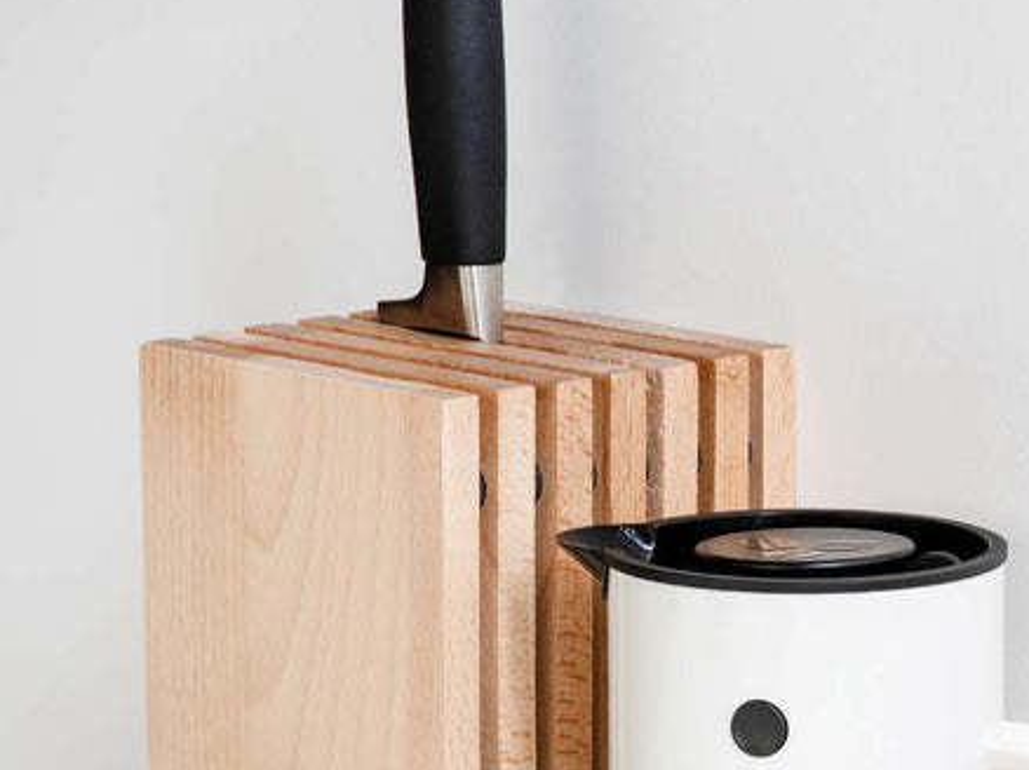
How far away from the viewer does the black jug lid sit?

~1.40 metres.

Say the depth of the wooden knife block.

~1.45 metres.

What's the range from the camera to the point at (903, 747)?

~1.38 metres.

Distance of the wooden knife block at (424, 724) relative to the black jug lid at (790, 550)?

~0.15 metres.

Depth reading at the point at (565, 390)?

~1.47 metres.

